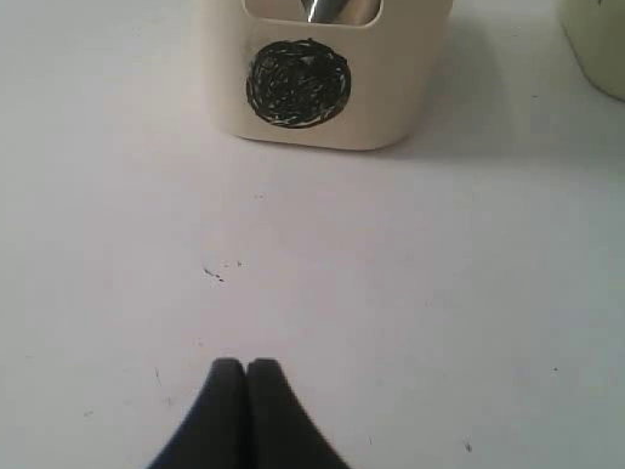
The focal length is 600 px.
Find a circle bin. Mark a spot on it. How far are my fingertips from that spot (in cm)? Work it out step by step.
Where the fingertips would meet: pixel (245, 402), depth ≈ 12.0 cm
Circle bin: pixel (318, 63), depth ≈ 36.8 cm
Forward = object depth - fingertip depth = 36.8 - 12.0 = 24.8 cm
Right of the fingertips ≈ 4.8 cm
Down from the fingertips ≈ -14.2 cm
Total distance = √(forward² + right² + down²) = √(24.8² + 4.8² + (-14.2)²) = 29.0 cm
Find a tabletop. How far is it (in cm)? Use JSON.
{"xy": [21, 222], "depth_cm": 36.5}
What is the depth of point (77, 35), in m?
0.568
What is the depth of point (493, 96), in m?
0.490
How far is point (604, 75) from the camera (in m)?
0.480
